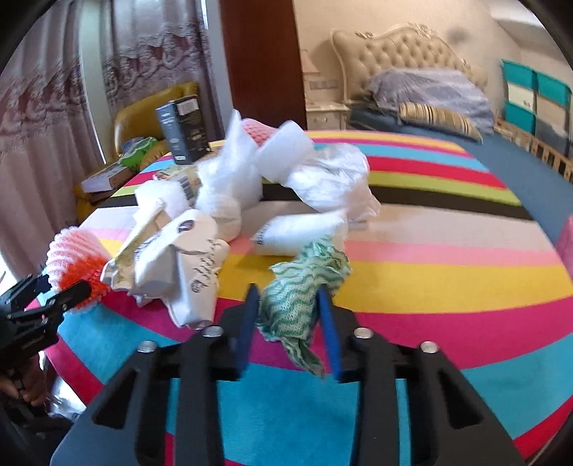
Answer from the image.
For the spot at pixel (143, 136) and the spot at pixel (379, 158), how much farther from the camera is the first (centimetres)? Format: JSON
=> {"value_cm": 97.9}
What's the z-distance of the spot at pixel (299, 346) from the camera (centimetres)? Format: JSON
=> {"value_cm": 9.6}
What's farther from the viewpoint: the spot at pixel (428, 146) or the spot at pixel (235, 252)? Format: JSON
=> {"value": "spot at pixel (428, 146)"}
